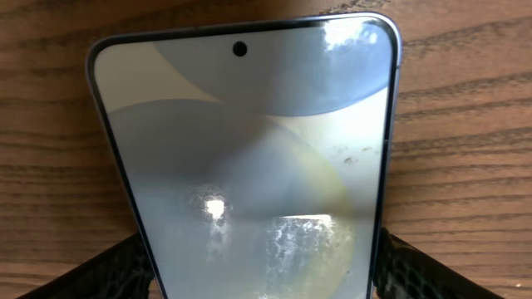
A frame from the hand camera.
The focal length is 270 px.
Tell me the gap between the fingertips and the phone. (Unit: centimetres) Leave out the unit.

3.4

